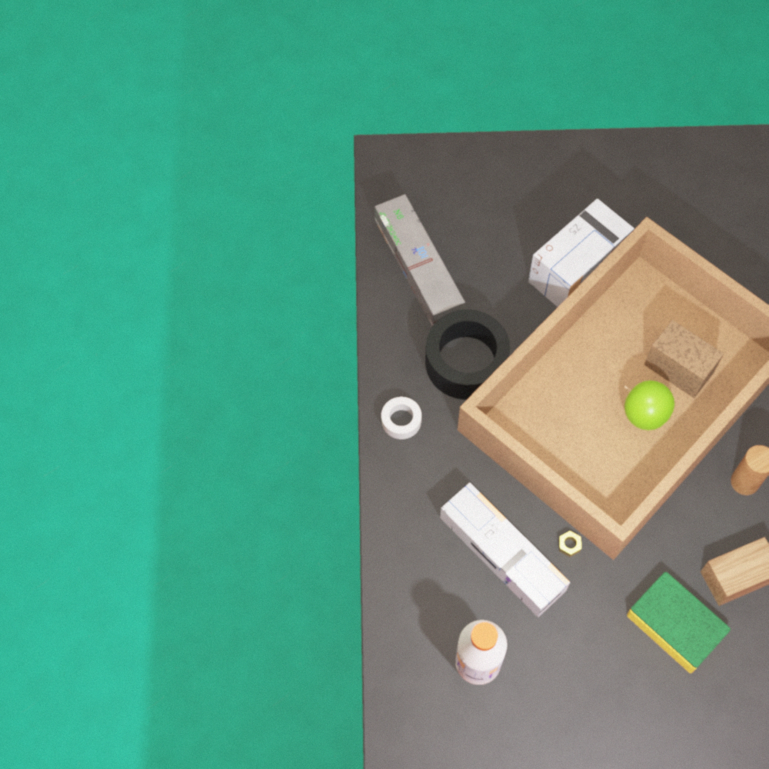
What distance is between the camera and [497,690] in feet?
4.99

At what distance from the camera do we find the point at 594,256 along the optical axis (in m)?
1.68

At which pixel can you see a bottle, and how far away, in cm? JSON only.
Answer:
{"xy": [481, 652], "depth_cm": 142.4}

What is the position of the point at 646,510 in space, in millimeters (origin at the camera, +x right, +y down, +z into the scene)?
(317, 152, 1534)

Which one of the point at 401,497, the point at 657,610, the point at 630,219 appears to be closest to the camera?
the point at 657,610

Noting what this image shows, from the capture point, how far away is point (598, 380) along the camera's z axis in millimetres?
1687

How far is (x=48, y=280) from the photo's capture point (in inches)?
99.09

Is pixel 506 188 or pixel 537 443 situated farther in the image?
pixel 506 188

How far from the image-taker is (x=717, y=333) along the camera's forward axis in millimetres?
1714

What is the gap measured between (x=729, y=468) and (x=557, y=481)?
0.25 meters

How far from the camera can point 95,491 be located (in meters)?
2.33

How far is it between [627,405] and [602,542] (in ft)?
0.60

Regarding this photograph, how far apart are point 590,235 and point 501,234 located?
143 millimetres

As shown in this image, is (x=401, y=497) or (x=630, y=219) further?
(x=630, y=219)

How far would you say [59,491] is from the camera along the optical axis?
2.33m

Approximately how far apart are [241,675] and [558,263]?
0.96 metres

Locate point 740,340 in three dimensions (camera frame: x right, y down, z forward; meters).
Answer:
(0.479, -0.060, 1.709)

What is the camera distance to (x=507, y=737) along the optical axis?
1.50m
